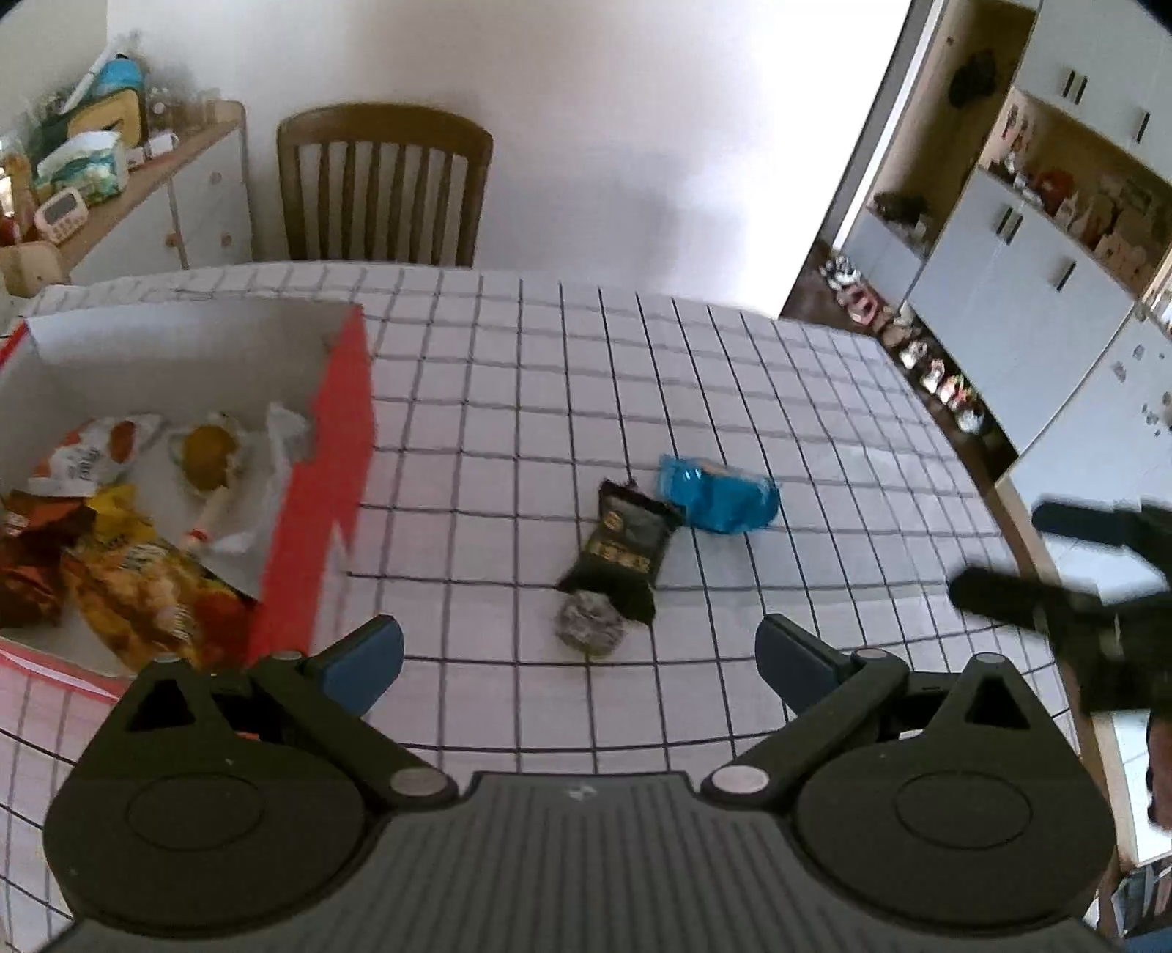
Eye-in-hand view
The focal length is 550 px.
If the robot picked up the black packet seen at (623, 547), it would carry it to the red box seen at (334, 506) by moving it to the left in the frame.
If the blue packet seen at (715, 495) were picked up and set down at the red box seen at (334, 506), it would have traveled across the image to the left.
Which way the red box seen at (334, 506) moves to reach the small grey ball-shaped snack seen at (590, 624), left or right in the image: right.
